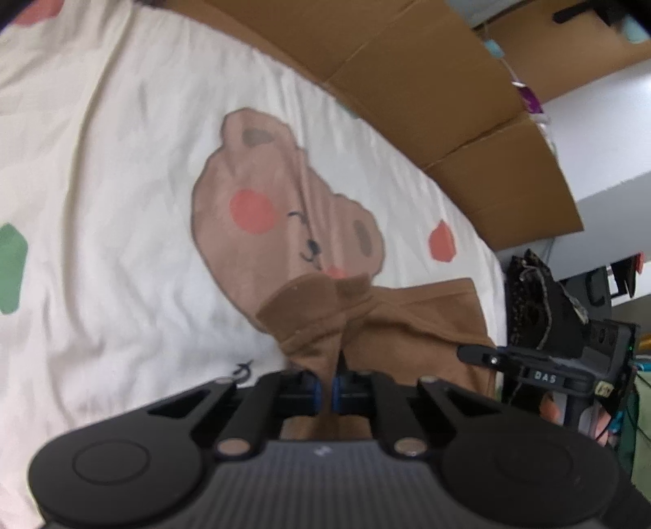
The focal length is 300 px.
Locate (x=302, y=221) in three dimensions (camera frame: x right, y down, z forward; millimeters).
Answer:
(-16, -56, 245)

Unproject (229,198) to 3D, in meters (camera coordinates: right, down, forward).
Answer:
(-0.068, -0.067, 0.210)

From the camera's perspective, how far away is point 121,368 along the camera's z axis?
140mm

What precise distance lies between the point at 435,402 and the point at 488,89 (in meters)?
0.413

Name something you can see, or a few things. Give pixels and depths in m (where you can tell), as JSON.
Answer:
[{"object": "dark bag", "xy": [541, 301], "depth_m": 0.392}, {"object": "brown fleece garment", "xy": [407, 322]}, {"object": "bear-print bedsheet", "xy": [122, 204], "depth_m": 0.158}]

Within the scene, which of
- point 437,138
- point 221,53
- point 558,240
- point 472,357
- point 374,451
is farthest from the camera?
point 558,240

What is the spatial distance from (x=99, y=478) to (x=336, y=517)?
0.047m

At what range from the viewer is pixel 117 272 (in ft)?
0.491

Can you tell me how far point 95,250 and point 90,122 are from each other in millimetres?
92

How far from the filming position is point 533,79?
1.425 feet

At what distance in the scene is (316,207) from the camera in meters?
0.259

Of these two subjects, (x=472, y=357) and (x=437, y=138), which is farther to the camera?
(x=437, y=138)

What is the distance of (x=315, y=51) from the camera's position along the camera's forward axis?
31.8cm

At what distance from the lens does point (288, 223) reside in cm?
23.6

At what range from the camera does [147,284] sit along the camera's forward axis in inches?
6.38

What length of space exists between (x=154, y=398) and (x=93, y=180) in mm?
143

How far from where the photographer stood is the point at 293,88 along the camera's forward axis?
27.0 cm
